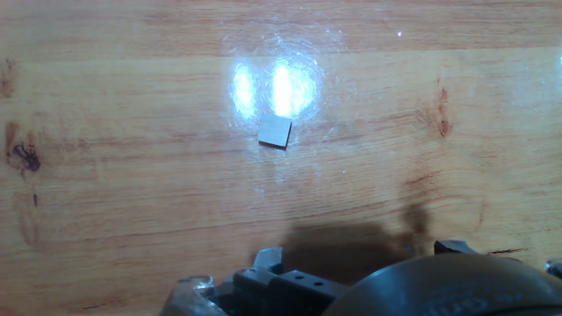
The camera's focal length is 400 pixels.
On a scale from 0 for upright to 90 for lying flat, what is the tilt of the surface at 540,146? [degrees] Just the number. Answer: 90
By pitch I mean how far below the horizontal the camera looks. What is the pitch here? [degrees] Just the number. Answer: 88
